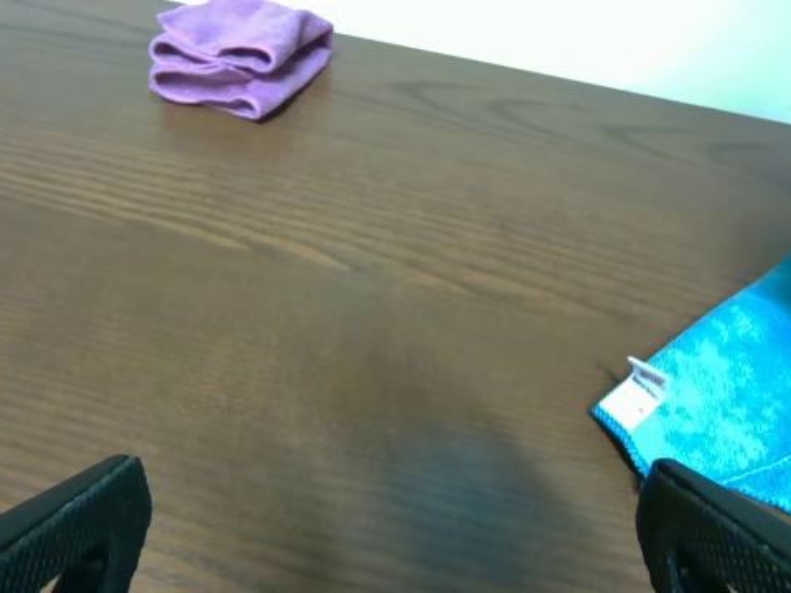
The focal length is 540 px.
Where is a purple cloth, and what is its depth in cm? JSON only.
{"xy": [241, 50], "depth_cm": 40.4}
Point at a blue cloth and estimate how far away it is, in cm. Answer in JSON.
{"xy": [783, 417], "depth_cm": 28.6}
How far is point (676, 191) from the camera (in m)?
0.439
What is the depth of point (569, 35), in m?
0.552
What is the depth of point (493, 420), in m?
0.265
